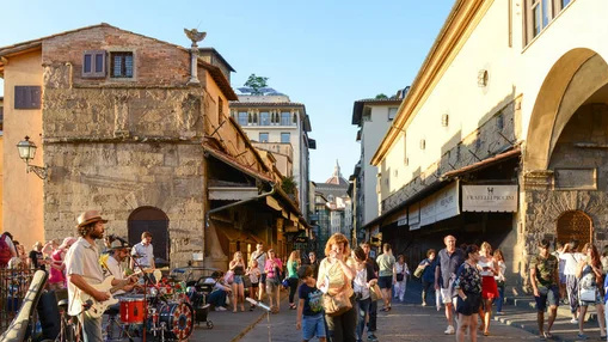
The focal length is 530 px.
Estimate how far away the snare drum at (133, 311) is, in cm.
542.6
